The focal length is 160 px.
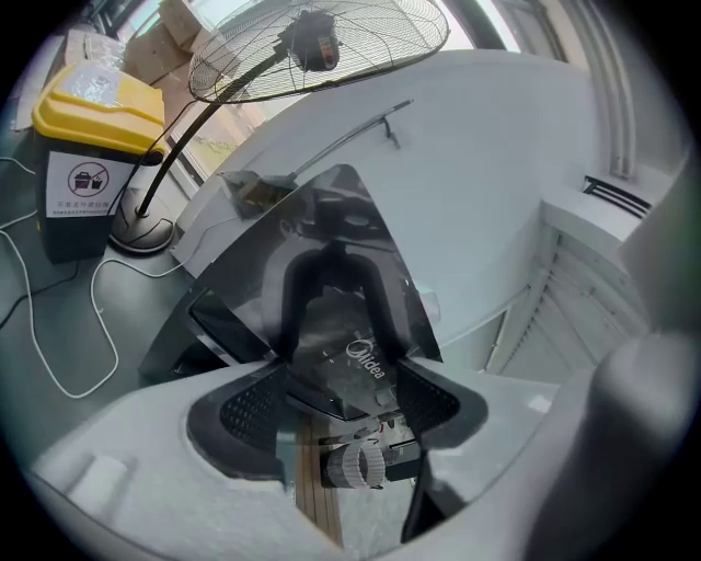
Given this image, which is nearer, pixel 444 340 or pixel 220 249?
pixel 220 249

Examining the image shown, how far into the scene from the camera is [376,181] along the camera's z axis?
0.74 m

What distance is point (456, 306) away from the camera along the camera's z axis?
4.469ft

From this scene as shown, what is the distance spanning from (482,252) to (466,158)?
70.7 centimetres

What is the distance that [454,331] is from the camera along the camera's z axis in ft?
5.31

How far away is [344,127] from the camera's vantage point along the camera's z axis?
57.0cm

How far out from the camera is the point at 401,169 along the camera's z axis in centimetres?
71.4

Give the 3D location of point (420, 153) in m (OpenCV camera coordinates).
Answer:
(0.362, -0.616, 0.674)

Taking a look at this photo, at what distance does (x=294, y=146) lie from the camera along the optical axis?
587 mm

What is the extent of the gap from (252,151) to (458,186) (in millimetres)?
1077

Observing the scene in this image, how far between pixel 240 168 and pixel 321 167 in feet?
1.24

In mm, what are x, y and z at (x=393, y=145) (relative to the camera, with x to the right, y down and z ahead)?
(219, -627, 647)

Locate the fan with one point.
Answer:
(317, 45)

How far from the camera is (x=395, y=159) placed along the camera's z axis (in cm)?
68.6

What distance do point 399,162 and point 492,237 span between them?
915 mm

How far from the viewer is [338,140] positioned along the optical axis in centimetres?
59.2

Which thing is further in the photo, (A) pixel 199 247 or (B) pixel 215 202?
(A) pixel 199 247

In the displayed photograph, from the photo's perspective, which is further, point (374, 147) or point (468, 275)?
point (468, 275)
